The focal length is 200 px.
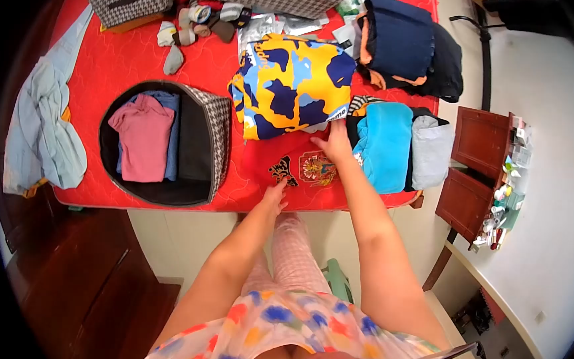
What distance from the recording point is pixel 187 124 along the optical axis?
0.634m

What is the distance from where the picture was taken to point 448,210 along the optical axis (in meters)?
1.098

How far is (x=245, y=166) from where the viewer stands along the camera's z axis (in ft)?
2.064

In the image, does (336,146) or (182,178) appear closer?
(336,146)

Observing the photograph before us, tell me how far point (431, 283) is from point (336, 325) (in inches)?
90.14

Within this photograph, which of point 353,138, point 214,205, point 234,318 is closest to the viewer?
point 234,318

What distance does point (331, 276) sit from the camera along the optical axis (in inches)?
49.93

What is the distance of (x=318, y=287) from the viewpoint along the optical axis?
54.7 cm

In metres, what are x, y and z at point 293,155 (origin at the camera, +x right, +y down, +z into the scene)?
(0.020, -0.071, 0.612)

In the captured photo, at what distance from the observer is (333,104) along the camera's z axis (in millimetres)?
488

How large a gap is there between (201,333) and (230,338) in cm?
3.9

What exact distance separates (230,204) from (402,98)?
0.753 m

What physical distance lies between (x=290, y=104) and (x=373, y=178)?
0.327m

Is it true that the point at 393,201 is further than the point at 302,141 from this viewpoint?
Yes

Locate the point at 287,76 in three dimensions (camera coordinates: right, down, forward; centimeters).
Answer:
(-0.2, -24.5, 44.1)

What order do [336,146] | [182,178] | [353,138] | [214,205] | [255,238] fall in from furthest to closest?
[214,205]
[182,178]
[353,138]
[336,146]
[255,238]

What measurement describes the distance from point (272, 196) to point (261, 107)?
23.5cm

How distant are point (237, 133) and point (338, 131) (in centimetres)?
32.0

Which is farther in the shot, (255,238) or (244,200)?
(244,200)

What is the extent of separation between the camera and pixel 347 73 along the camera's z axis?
18.03 inches

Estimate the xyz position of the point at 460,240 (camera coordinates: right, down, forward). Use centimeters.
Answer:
(148.8, 53.3, 123.2)

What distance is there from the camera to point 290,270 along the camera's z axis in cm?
59.8

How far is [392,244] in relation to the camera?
0.318 metres
